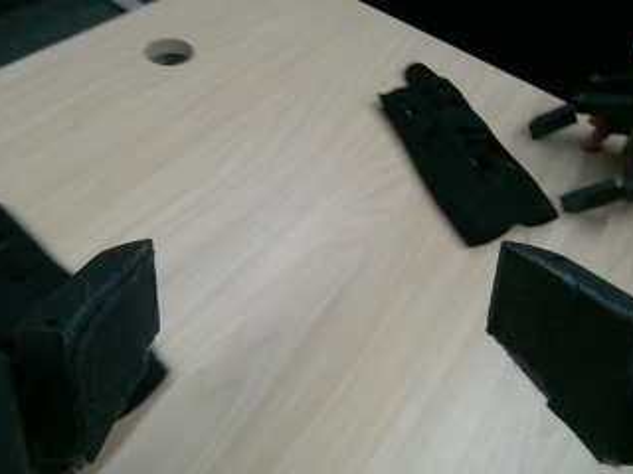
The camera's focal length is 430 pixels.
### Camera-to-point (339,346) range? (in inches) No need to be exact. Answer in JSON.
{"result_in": 11}

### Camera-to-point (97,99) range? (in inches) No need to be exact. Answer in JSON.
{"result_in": 15}

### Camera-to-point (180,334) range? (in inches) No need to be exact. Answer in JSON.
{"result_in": 11}

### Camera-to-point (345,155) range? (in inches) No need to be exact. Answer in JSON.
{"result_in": 15}

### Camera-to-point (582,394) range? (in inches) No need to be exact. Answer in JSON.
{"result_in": 3}

